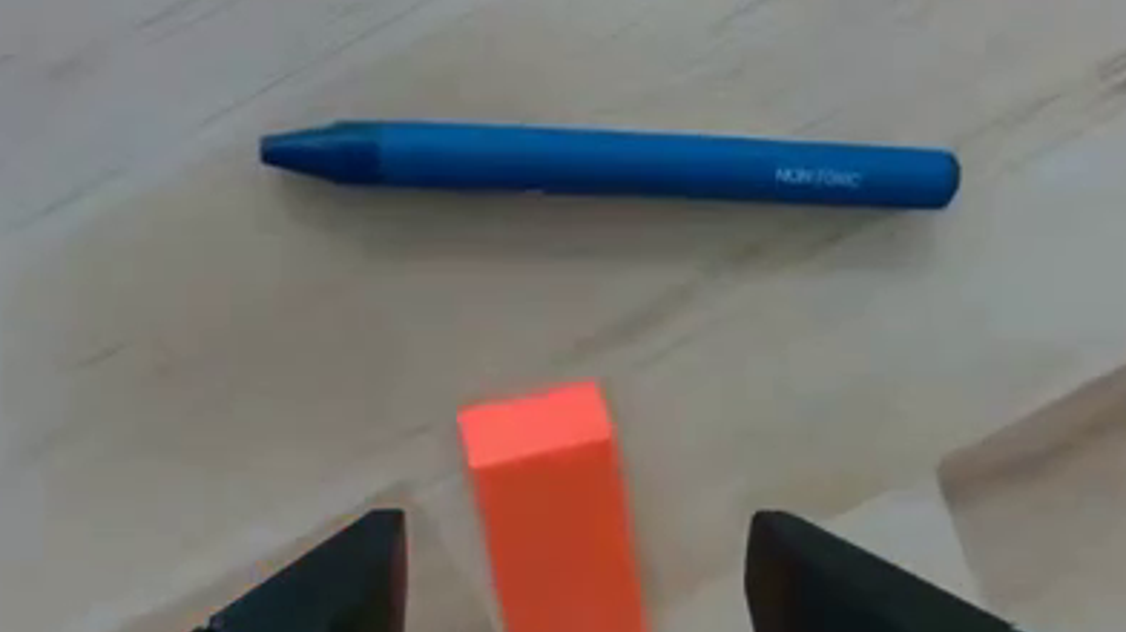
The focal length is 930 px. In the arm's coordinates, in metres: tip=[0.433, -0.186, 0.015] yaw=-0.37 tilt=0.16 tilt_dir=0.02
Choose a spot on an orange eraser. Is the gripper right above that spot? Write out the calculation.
Orange eraser: at (555, 555)
Spot straight below the gripper: (556, 487)
Gap right in the image ≈ 0.000 m
Gap up in the image ≈ -0.011 m
Image right, in the arm's axes = (cos(yaw), sin(yaw)) = (cos(-0.37), sin(-0.37)) = (0.932, -0.362)
Image up, in the arm's axes = (-sin(yaw), cos(yaw)) = (0.362, 0.932)
Move = gap right × image right + gap up × image up = 0.000 × (0.932, -0.362) + (-0.011) × (0.362, 0.932) = (-0.004, -0.010) m
Goal = tip + move = (0.433, -0.186) + (-0.004, -0.010) = (0.429, -0.196) m
Length of the move = √((-0.004)² + (-0.010)²) = 0.011 m
Lined up (within 0.02 m)? 0.011 < 0.02, so yes
